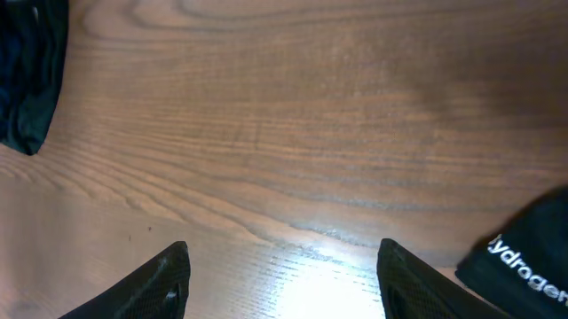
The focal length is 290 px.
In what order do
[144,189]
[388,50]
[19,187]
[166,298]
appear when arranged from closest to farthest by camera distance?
[166,298]
[388,50]
[144,189]
[19,187]

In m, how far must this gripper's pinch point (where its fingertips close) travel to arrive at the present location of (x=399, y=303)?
0.04

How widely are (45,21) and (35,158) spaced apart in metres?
0.21

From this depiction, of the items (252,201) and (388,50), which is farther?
(252,201)

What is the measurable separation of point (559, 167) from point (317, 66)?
17.4 cm

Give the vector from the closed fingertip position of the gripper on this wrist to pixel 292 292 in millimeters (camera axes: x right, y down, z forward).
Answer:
(10, 79, 148)

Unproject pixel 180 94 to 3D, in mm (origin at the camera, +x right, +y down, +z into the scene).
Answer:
(-111, -70, 316)

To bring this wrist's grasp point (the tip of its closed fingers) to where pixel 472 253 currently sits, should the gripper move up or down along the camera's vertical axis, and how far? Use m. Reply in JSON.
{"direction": "down", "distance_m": 0.027}

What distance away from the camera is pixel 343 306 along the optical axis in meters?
0.22

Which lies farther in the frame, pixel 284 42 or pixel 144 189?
pixel 144 189

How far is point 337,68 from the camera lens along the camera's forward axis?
23.5 cm

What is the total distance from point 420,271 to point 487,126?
0.16 m

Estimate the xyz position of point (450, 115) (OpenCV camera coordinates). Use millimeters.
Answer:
(115, -29, 195)

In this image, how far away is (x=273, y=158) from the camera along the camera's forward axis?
0.846ft

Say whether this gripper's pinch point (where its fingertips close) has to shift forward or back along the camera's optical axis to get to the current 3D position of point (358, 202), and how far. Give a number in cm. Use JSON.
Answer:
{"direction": "forward", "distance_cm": 12.6}

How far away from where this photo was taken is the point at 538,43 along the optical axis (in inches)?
6.91

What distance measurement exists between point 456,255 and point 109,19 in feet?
1.55

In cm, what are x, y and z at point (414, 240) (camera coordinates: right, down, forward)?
(9.3, 5.8, 20.2)

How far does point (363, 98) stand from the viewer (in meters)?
0.22

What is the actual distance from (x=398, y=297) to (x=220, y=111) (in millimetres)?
244

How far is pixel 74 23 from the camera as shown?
1.405 ft

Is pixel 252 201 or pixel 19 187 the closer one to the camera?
pixel 252 201

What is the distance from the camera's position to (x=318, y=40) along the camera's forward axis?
244 millimetres

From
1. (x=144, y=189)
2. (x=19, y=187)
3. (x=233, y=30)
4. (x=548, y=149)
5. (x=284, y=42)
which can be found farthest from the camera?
(x=19, y=187)

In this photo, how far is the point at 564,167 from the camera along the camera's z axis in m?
0.17

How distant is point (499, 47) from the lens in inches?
7.26

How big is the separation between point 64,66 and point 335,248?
1.565 feet
